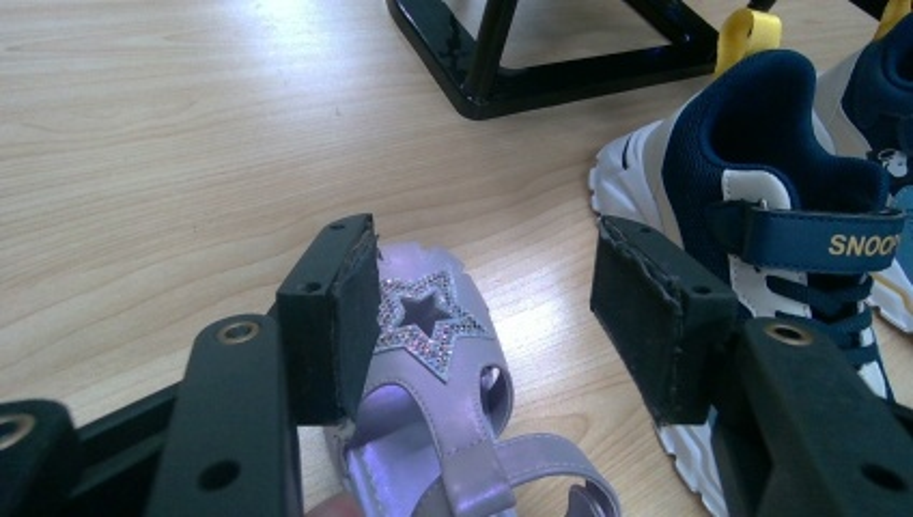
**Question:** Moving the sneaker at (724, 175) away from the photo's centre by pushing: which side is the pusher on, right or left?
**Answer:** left

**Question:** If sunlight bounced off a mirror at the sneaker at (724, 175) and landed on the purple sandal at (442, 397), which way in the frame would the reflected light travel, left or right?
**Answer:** left

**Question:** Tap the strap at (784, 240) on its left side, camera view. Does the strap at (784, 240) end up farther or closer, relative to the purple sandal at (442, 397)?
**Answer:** farther

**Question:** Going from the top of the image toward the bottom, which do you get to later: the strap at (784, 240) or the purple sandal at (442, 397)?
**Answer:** the purple sandal

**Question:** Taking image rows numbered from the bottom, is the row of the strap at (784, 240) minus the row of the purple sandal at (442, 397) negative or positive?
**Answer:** positive

